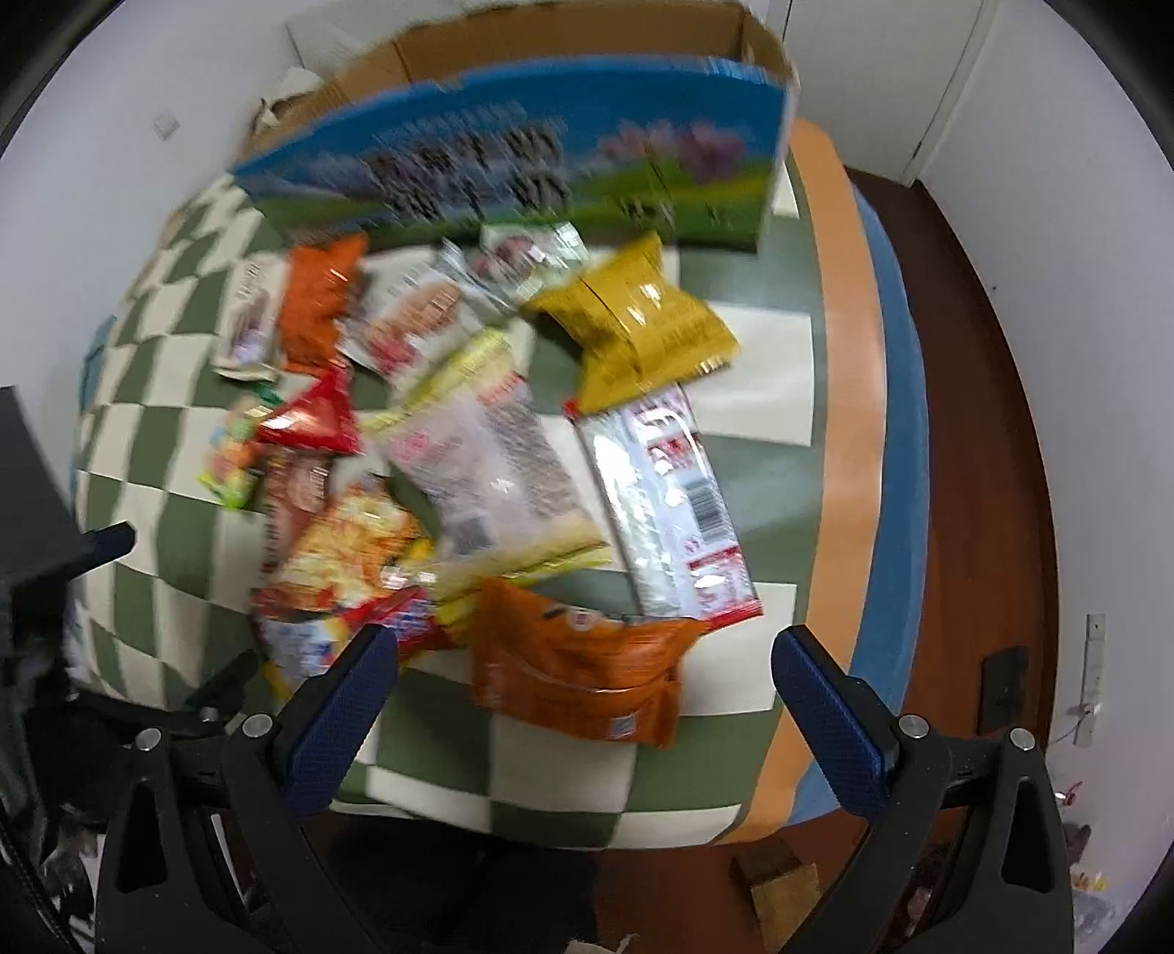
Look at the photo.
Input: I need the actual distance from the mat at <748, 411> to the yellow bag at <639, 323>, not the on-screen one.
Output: Approximately 7.3 centimetres.
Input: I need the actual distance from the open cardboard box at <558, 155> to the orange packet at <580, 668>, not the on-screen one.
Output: Approximately 24.6 centimetres.
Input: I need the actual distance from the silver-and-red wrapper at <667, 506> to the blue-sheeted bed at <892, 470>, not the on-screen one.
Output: Approximately 13.9 centimetres.
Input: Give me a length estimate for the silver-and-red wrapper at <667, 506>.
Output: It's about 11.4 centimetres long.
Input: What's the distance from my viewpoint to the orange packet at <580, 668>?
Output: That's 19.6 centimetres.
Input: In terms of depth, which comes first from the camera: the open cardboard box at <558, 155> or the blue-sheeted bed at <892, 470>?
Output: It looks like the open cardboard box is nearer.
